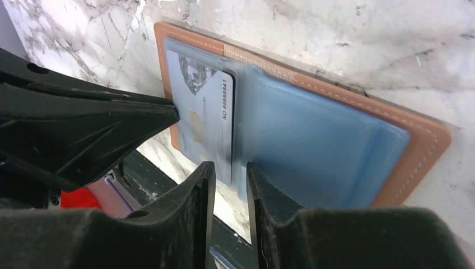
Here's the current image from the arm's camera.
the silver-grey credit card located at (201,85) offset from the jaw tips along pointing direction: 3.3 cm.
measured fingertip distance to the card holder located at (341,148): 6.9 cm.
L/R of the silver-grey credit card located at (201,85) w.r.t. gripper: Left.
